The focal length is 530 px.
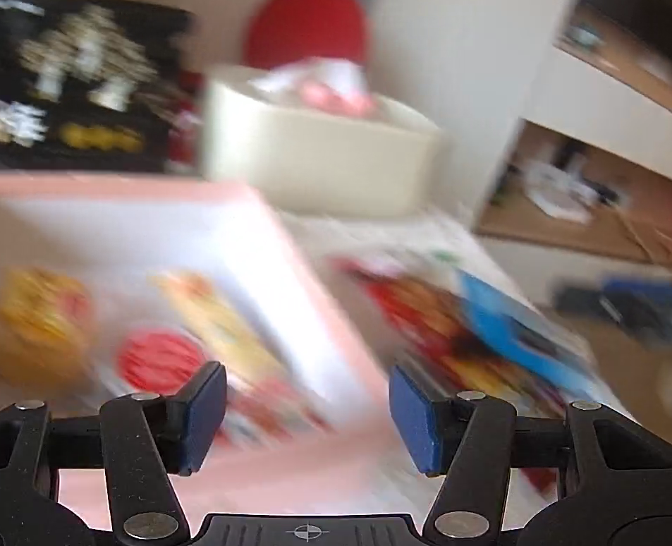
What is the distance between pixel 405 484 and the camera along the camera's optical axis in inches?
10.29

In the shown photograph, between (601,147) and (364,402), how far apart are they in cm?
137.4

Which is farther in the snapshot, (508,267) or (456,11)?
(508,267)

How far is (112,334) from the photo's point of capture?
0.269 metres

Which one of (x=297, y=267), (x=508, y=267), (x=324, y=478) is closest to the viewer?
(x=324, y=478)

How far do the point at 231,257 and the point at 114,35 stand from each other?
18.5cm

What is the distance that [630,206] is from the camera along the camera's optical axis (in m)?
1.905

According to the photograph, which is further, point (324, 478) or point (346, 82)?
point (346, 82)

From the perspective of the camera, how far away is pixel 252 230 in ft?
1.103

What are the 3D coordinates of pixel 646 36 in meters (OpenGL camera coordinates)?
(0.955, 0.695, -1.278)

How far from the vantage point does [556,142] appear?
5.391 ft

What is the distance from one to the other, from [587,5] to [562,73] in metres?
0.260

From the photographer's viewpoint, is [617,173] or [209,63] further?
[617,173]

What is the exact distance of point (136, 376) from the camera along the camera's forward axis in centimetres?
24.2

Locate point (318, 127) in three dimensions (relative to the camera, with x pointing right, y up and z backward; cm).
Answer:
(-1.4, 11.8, -41.9)

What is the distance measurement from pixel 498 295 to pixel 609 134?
1.181 m

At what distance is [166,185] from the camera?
30.6 cm

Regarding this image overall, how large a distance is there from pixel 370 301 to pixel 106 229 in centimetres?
19.5

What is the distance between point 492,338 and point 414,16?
2.631 ft

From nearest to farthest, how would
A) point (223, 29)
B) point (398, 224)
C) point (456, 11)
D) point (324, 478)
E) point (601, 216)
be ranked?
1. point (324, 478)
2. point (398, 224)
3. point (223, 29)
4. point (456, 11)
5. point (601, 216)

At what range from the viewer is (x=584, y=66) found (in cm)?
113.0

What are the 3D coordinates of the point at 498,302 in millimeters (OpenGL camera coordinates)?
(119, -22, -376)

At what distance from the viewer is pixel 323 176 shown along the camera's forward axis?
1.473ft
